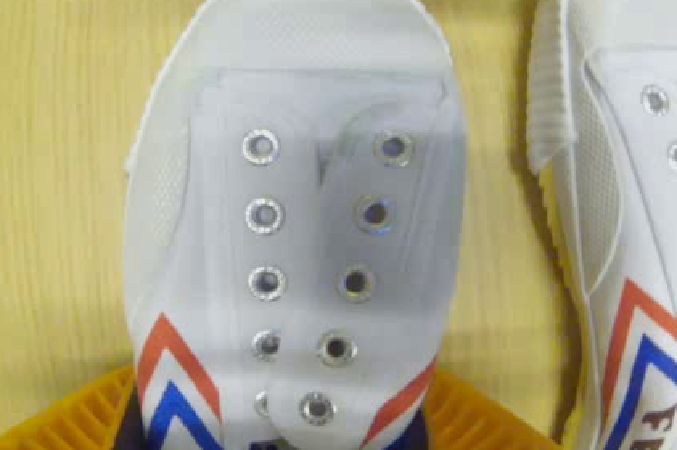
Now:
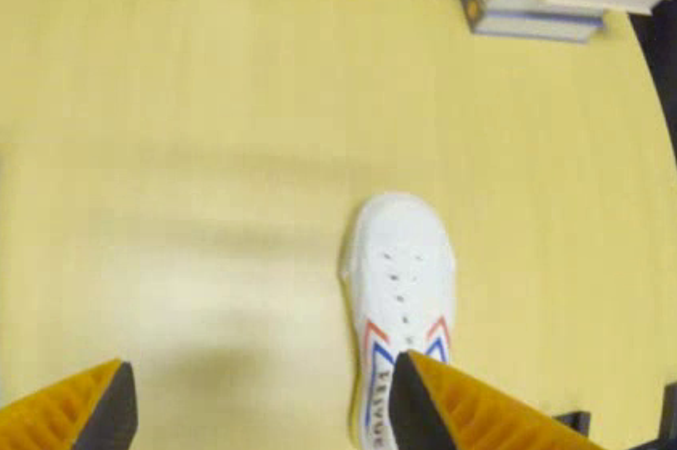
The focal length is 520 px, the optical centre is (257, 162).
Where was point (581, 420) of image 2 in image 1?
out of view
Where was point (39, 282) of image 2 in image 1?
out of view
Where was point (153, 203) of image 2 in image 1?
[48, 42]
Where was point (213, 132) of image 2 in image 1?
out of view
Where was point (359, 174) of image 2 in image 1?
out of view
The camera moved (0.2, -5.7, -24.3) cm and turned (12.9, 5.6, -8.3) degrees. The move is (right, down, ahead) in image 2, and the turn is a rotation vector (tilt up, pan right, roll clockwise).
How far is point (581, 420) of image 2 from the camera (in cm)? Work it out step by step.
Match in image 1: out of view, so can't triangulate
Estimated depth: about 30.6 cm
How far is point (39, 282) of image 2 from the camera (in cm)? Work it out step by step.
Match in image 1: out of view, so can't triangulate
Estimated depth: about 36.8 cm
